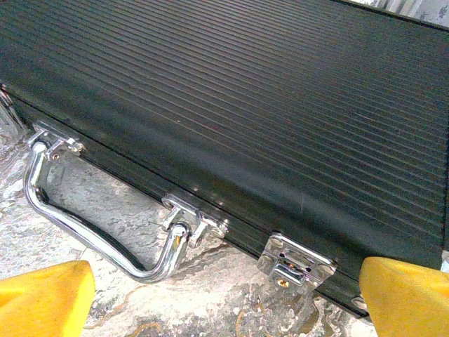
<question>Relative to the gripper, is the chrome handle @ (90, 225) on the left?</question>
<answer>Yes</answer>
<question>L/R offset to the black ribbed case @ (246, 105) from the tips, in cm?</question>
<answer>0.9cm to the right</answer>
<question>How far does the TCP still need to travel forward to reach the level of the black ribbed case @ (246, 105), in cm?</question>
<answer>Approximately 5.8cm</answer>
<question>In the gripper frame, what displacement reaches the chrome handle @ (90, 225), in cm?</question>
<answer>7.5cm to the left, 2.1cm down, 5.4cm forward</answer>
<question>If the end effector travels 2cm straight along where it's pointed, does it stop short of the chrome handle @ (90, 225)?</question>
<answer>Yes</answer>
